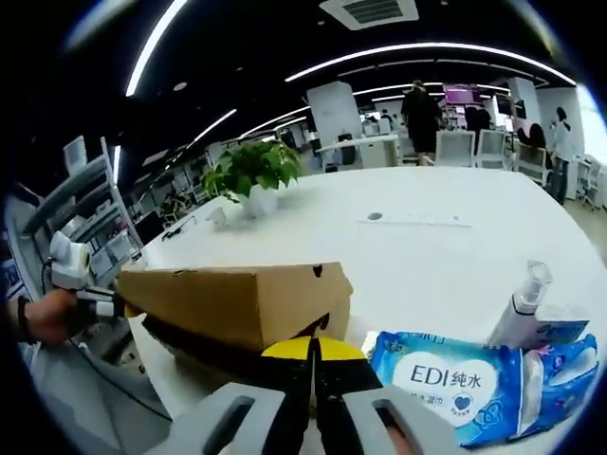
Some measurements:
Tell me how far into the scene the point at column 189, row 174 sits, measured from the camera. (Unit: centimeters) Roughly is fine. 505 cm.
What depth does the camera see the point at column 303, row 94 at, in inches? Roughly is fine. 185 in.
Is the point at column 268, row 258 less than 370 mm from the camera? No.
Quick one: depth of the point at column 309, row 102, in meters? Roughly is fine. 4.65 m.
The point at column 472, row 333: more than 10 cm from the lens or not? Yes.
